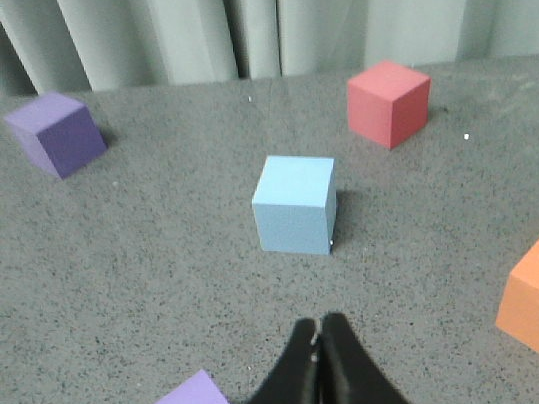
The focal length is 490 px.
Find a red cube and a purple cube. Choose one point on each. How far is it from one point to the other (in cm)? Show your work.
Red cube: at (387, 96), depth ≈ 48.3 cm
Purple cube: at (56, 131), depth ≈ 49.7 cm
Gap across the image ≈ 33.1 cm
Depth gap = 49.7 − 48.3 = 1.4 cm
Straight-line distance = √(gap across the image² + depth gap²) = √(33.1² + 1.4²) = 33.1 cm
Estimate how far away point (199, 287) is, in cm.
40.7
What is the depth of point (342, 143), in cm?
53.2
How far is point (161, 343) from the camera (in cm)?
37.2
